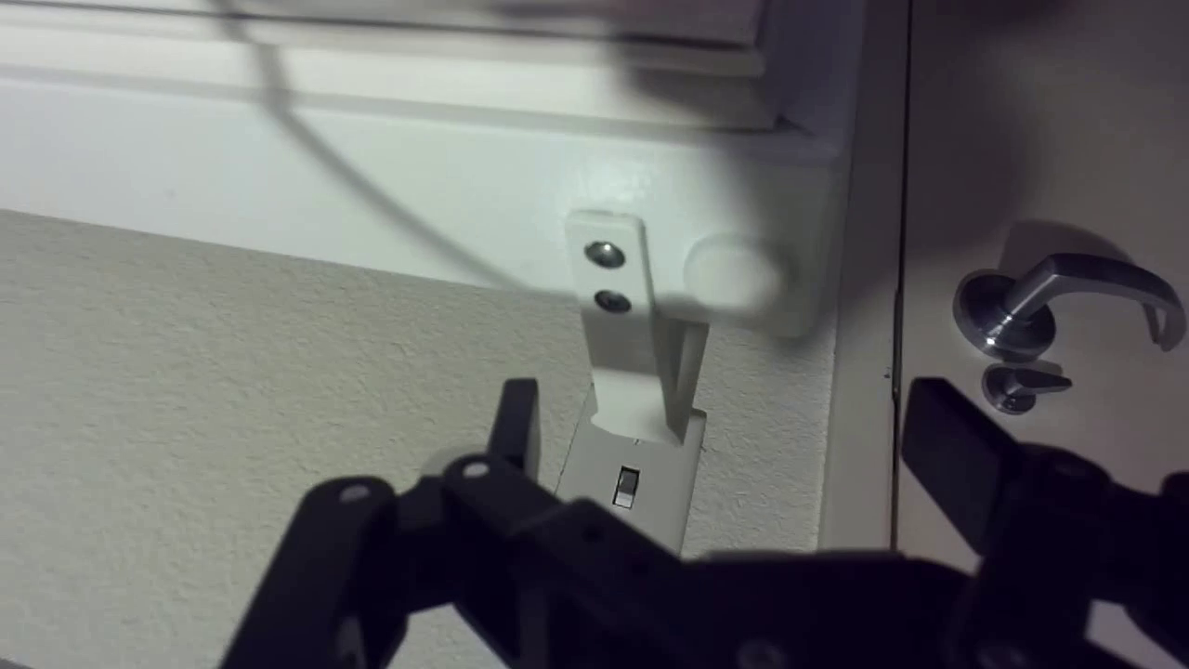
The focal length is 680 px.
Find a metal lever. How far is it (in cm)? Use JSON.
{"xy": [1013, 384], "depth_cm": 45.3}
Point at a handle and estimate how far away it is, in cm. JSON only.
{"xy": [1071, 272], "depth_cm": 44.6}
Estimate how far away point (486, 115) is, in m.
0.159
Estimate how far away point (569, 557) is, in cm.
8.7
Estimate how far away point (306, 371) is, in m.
0.411
